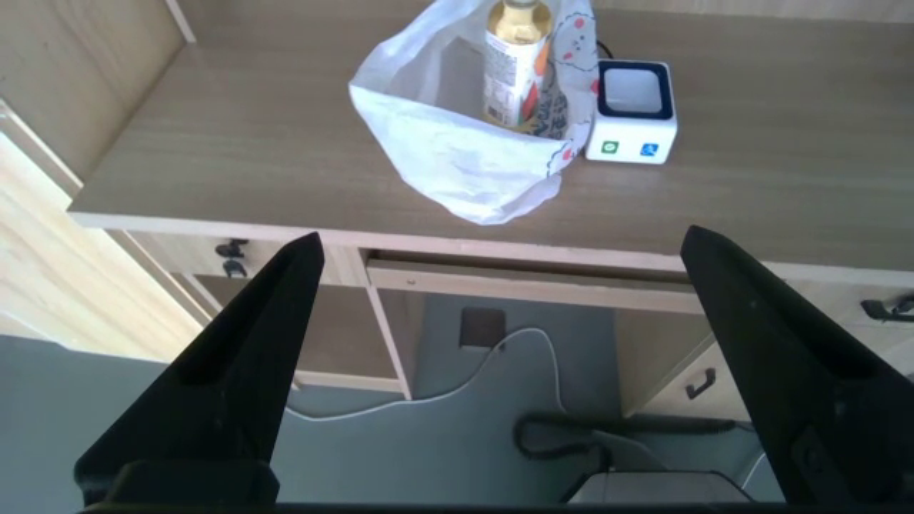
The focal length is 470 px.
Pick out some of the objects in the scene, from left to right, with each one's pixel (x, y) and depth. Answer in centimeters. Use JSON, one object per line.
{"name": "white plastic bag", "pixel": [419, 92], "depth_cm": 58.4}
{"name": "beverage bottle", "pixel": [517, 34], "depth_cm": 48.4}

